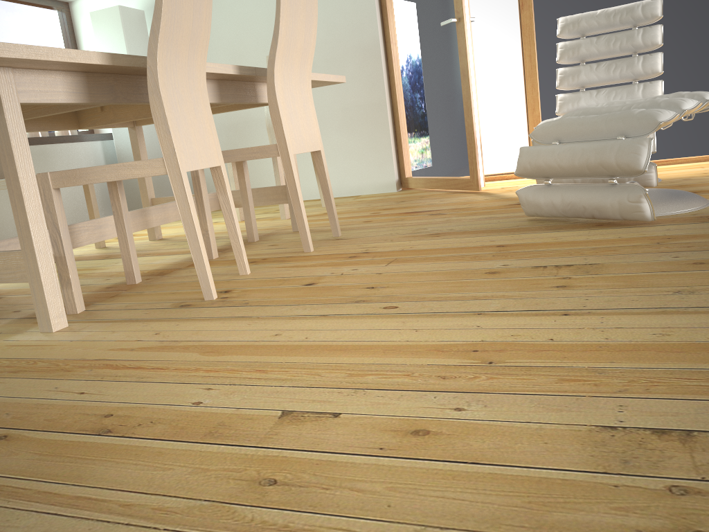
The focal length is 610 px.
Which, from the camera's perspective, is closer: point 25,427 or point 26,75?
point 25,427

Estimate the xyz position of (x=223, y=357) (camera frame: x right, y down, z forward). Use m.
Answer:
(-0.28, 0.24, 1.32)

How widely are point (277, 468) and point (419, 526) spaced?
0.78 feet

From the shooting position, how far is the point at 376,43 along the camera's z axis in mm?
4232

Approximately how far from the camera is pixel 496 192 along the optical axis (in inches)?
143

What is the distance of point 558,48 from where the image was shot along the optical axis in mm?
3640

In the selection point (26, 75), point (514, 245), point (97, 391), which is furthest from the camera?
point (514, 245)

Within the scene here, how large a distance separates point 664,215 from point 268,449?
1.91 m

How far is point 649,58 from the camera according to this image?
3.35m

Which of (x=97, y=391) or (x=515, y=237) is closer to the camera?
(x=97, y=391)

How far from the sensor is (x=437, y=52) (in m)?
3.80

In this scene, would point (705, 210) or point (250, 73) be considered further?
point (250, 73)

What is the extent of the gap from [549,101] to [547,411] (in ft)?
11.6

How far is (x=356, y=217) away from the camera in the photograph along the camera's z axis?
3.29 meters

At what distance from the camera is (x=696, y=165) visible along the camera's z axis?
12.0ft

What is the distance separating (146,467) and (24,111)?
5.51 feet

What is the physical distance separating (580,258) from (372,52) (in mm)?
2885

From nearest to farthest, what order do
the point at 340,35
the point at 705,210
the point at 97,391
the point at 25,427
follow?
the point at 25,427
the point at 97,391
the point at 705,210
the point at 340,35

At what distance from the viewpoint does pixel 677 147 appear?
12.7 ft

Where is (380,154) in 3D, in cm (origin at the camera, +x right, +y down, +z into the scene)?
(19, -67, 439)

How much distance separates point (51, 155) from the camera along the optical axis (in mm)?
4267

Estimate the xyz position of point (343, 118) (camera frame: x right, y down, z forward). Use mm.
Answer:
(-82, -928, 4426)

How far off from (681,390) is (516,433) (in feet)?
0.90
